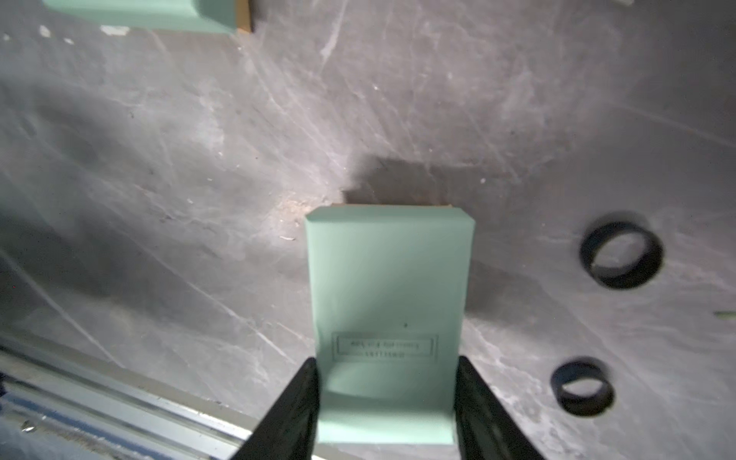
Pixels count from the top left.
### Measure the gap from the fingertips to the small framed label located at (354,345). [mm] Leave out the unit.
17

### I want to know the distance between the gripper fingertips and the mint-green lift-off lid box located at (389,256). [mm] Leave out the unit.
43

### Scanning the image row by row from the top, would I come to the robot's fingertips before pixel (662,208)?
no

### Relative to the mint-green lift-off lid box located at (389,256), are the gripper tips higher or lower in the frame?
lower

